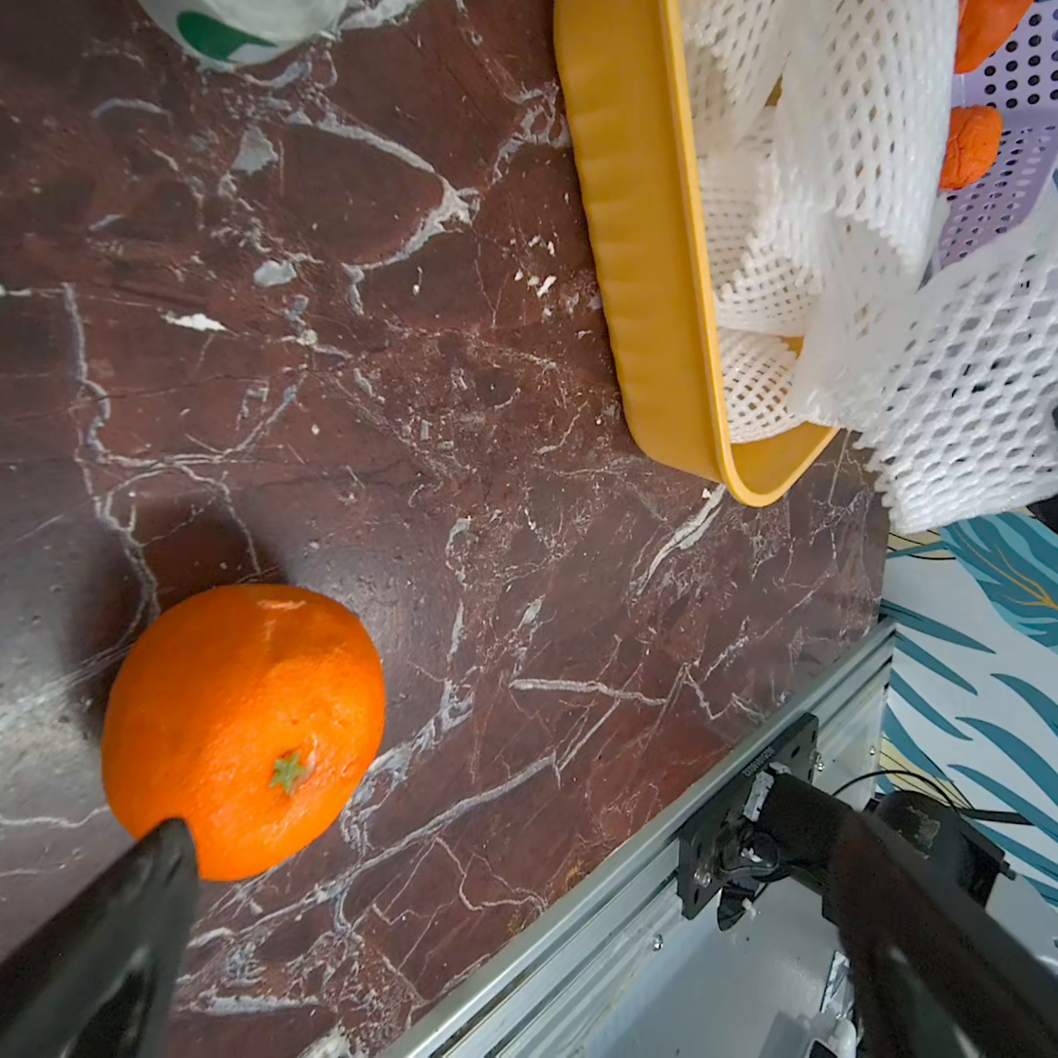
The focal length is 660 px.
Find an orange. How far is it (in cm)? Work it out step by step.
Location: (245, 706)
Endpoints: (129, 653), (354, 792)
Size in pixels = √((354 − 129)² + (792 − 653)²) = 264 px
Physical size ≈ 7.1 cm
Depth = focal length × physical size ÷ size in pixels = 660 × 7.1 ÷ 264 = 17.8 cm
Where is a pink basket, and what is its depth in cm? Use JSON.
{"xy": [1025, 81], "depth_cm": 55.0}
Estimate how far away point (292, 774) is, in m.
0.17
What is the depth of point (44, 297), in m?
0.16
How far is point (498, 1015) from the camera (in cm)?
33.9
